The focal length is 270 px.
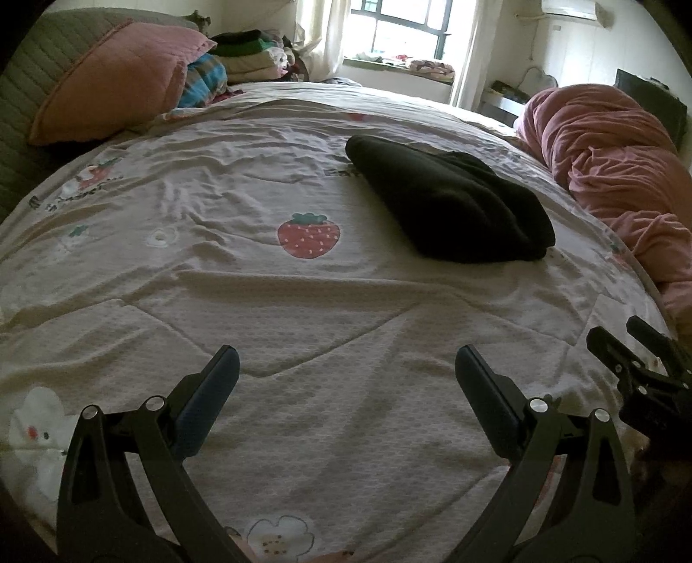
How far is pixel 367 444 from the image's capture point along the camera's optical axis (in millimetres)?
109

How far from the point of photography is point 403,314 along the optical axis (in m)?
0.17

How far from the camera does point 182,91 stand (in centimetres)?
45.2

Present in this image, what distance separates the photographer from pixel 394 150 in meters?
0.30

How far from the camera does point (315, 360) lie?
0.468 feet

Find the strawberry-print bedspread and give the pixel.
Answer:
(267, 303)

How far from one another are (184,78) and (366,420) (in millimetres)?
774

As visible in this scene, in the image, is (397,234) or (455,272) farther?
(397,234)

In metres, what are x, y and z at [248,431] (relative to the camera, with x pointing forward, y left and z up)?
(0.107, 0.046, -0.074)

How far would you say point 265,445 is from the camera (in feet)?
0.34

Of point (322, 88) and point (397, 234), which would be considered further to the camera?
point (322, 88)

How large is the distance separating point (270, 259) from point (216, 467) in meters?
0.15

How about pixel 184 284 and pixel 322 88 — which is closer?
pixel 184 284

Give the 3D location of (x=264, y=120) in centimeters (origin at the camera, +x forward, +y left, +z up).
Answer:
(50.5, 18.0, 34.9)

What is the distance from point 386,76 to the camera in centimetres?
221.1

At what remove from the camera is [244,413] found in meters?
0.11

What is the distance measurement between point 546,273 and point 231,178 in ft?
1.32

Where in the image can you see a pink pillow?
(117,82)

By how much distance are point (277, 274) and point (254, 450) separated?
123 mm
